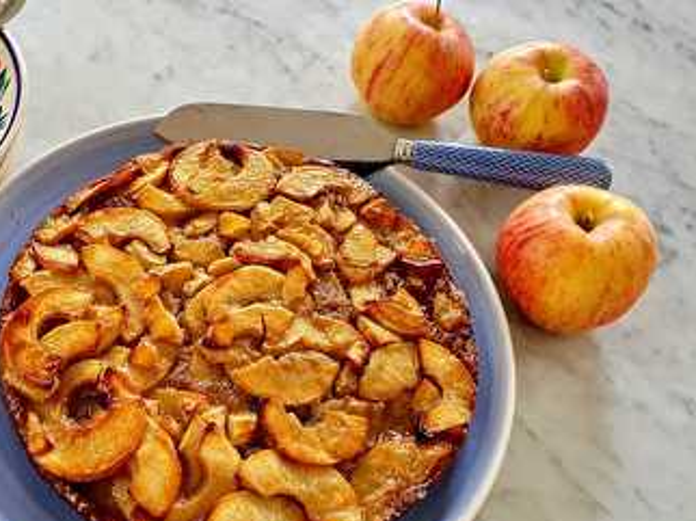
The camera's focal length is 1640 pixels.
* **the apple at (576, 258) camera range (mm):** 807
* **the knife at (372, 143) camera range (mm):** 859
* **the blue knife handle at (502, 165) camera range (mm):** 868
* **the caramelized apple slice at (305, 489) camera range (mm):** 719
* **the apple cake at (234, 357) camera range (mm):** 758
